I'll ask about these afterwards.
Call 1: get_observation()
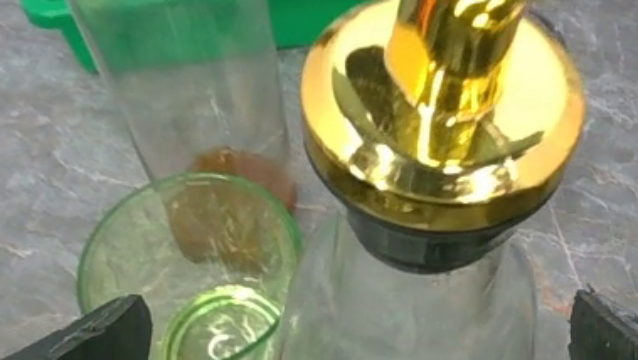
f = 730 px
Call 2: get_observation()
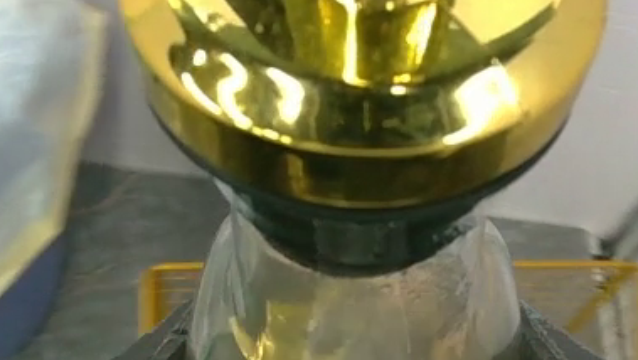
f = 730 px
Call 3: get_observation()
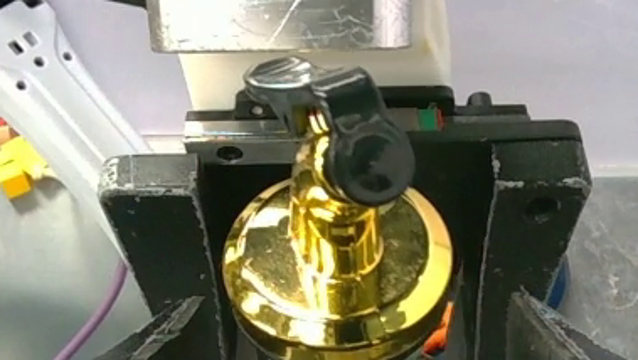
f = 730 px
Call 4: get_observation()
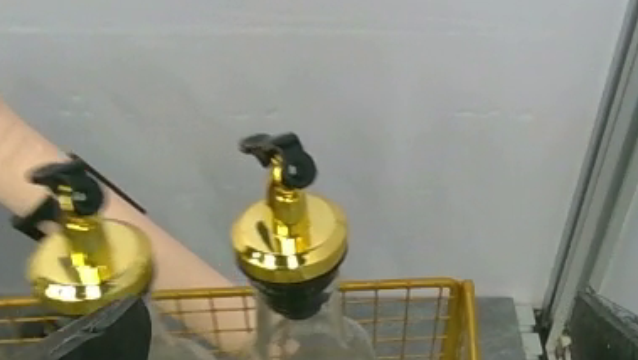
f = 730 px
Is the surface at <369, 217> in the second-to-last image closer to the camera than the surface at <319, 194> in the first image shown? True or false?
True.
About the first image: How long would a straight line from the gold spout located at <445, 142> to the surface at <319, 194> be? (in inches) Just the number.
12.2
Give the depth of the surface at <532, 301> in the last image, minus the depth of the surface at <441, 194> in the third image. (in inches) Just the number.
16.7
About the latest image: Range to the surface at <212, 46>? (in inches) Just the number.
18.3
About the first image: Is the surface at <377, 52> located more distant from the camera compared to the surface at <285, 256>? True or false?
False.
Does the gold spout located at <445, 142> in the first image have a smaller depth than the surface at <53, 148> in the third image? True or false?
True.
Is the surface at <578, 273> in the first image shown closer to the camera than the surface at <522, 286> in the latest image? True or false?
True.
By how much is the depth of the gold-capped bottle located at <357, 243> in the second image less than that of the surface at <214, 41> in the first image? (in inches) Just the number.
6.8
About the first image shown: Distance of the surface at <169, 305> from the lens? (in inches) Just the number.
13.1
